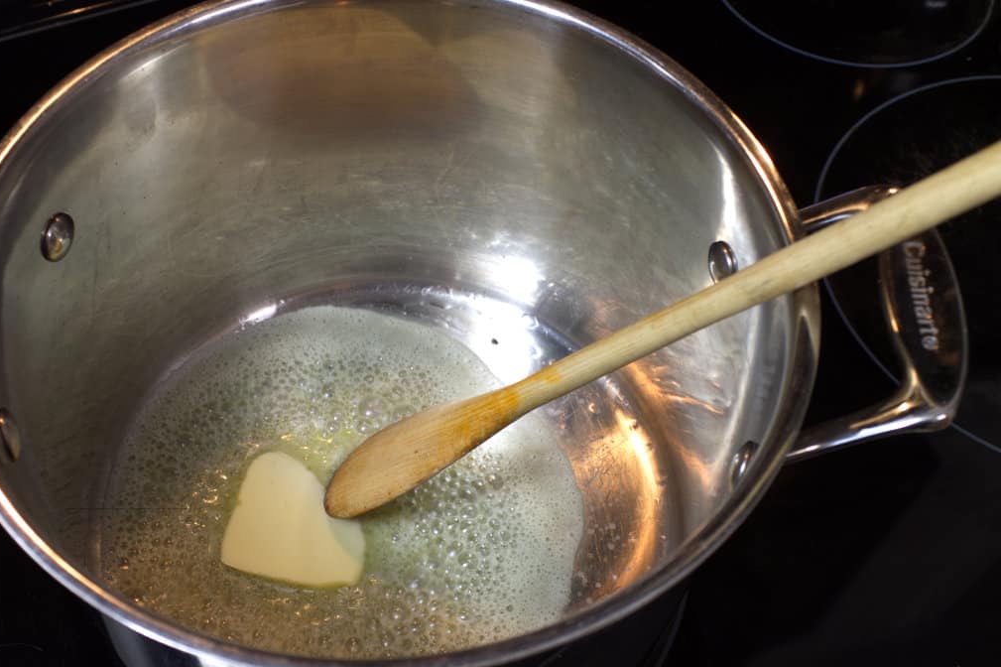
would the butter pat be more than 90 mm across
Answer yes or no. no
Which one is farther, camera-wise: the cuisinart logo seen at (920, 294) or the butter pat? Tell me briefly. the butter pat
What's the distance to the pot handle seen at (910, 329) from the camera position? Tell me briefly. It's 451 mm away.
